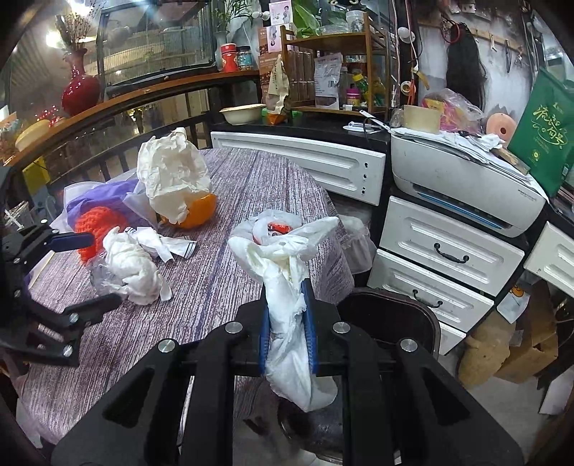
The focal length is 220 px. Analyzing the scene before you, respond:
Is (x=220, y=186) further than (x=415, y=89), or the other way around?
(x=415, y=89)

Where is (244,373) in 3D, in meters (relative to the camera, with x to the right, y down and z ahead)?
(-0.015, 0.049, 0.064)

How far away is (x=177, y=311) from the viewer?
17.9 centimetres

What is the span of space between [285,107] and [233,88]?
2.844 feet

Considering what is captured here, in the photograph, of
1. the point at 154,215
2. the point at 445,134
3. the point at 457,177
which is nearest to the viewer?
the point at 154,215

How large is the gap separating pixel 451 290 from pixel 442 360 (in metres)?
0.42

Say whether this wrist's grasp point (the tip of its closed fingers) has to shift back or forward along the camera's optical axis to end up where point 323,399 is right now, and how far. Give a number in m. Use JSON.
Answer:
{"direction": "back", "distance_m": 0.044}

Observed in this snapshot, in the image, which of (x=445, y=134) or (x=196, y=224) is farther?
(x=445, y=134)

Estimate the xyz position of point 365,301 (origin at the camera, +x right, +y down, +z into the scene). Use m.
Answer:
(0.147, 0.132, 0.387)

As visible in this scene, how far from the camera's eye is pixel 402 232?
0.55 metres

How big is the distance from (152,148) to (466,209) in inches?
23.53

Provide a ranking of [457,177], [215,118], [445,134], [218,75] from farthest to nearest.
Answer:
[215,118] → [218,75] → [445,134] → [457,177]

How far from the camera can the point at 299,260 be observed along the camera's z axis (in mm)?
131

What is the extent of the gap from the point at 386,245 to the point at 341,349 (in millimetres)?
607

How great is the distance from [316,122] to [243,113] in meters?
0.28

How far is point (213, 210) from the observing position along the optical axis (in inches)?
10.81

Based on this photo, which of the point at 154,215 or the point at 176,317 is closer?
the point at 176,317

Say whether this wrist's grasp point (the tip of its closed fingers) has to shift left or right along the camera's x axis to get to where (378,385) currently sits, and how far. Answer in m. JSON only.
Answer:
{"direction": "right", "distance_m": 0.025}

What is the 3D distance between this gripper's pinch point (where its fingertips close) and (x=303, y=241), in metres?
0.03

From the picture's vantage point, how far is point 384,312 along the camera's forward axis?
38.2cm

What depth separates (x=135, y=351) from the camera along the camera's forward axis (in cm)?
14.0

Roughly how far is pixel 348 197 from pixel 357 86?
0.44 meters

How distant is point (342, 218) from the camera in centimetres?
66.8

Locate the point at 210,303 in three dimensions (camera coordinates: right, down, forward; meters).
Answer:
(-0.071, 0.066, 0.187)

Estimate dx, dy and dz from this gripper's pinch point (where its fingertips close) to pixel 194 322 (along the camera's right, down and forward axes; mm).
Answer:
(-84, 43, 41)

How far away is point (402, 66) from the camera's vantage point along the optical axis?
1.740 feet

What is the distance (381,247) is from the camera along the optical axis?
24.69 inches
